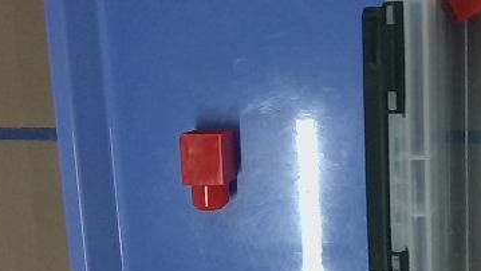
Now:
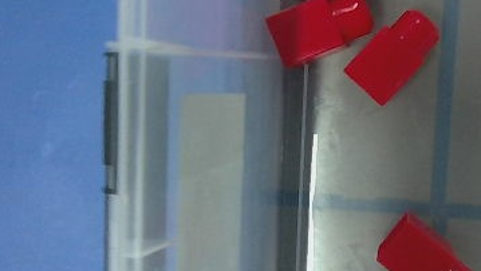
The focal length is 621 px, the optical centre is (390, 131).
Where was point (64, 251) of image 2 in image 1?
[265, 194]
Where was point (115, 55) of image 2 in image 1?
[396, 3]
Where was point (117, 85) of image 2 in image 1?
[401, 26]
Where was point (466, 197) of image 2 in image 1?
out of view
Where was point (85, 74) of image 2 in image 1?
[275, 41]
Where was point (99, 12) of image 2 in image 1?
out of view
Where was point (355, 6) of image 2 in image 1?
out of view
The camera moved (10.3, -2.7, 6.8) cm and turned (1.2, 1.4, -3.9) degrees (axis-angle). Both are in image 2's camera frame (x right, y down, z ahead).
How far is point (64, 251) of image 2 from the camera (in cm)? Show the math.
Same point in image 1: (265, 194)
Lens distortion: small
With the camera's turn undone = (265, 194) rotated by (-1.2, -1.4, 3.9) degrees = (244, 198)
Shift in x = 244 - 64 = 180 px
Pixels from centre = 244 - 390 = -146 px
Depth = (focal length * move right - pixels from centre * move ahead) / shift = (621 * 10.3 - (-146) * 6.8) / 180 = (6396.3 - (-992.8)) / 180 = 7389.1 / 180 = 41.1 cm
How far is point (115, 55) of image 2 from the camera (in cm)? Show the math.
Same point in image 1: (396, 3)
Lens distortion: small
With the camera's turn undone = (396, 3) rotated by (-1.2, -1.4, 3.9) degrees = (389, 17)
Shift in x = 389 - 115 = 274 px
Pixels from centre = 389 - 390 = -1 px
Depth = (focal length * move right - pixels from centre * move ahead) / shift = (621 * 10.3 - (-1) * 6.8) / 274 = (6396.3 - (-6.8)) / 274 = 6403.1 / 274 = 23.4 cm
